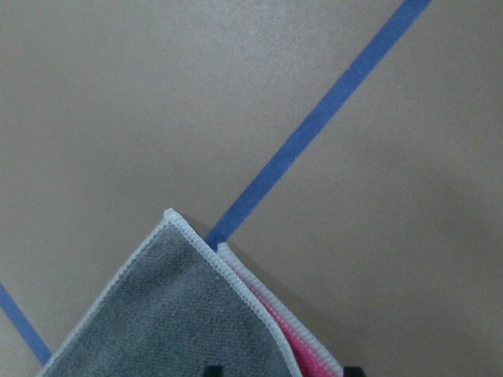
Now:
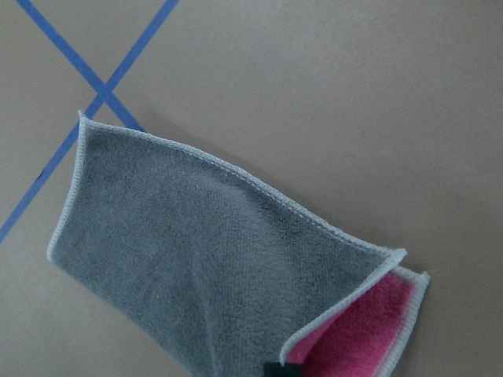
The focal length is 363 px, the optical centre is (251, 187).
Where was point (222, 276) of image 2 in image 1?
out of view
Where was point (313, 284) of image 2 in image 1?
out of view
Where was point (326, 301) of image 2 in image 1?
out of view
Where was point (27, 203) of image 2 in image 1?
out of view
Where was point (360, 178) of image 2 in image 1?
out of view
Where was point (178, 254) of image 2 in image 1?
out of view
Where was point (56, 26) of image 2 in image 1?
[3, 279]
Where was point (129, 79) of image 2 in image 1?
out of view
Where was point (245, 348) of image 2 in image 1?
out of view
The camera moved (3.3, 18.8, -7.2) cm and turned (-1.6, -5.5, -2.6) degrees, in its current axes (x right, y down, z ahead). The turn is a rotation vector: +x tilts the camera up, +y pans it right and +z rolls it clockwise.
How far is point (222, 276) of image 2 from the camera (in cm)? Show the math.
Same point in image 1: out of view, so can't triangulate
Estimated depth ~ 22.2 cm
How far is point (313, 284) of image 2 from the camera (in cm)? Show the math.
Same point in image 1: out of view, so can't triangulate
Estimated depth ~ 20.7 cm
